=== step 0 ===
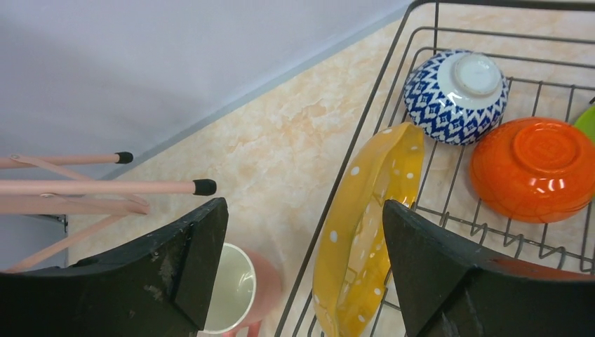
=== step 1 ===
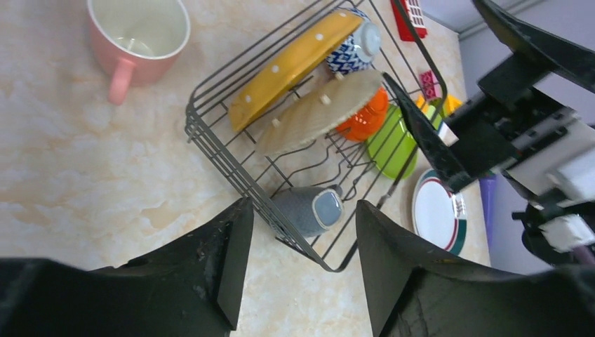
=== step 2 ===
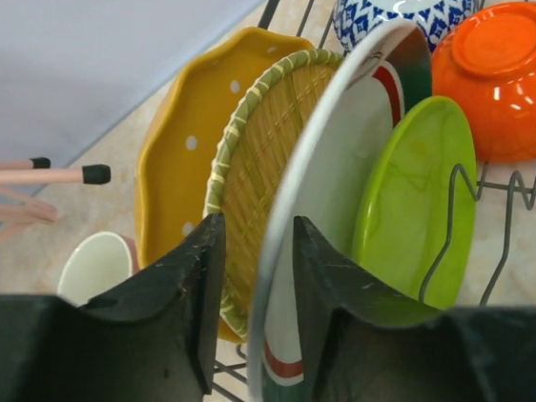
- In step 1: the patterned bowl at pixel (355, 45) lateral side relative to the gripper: right
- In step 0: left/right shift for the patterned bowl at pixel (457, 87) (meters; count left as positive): -0.160
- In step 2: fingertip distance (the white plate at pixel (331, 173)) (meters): 0.059
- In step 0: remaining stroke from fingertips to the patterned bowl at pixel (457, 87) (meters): 0.185
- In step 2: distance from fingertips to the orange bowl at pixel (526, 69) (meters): 0.192
